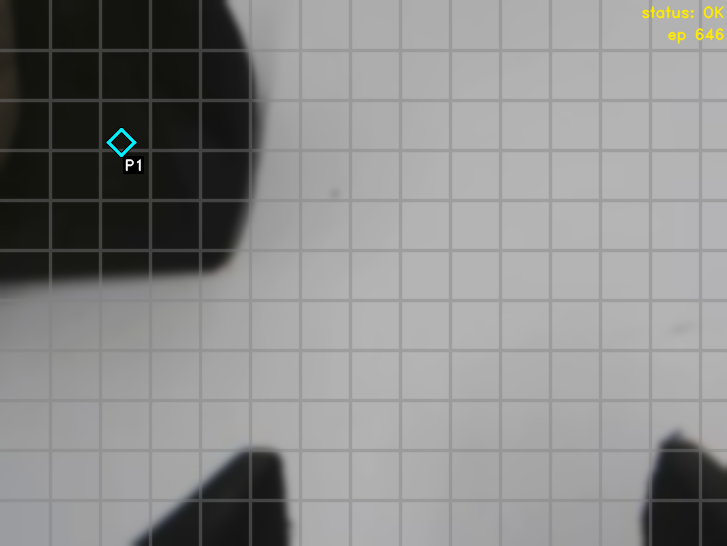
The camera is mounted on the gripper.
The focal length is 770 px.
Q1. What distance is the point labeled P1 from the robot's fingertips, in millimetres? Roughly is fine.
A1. ~317 mm

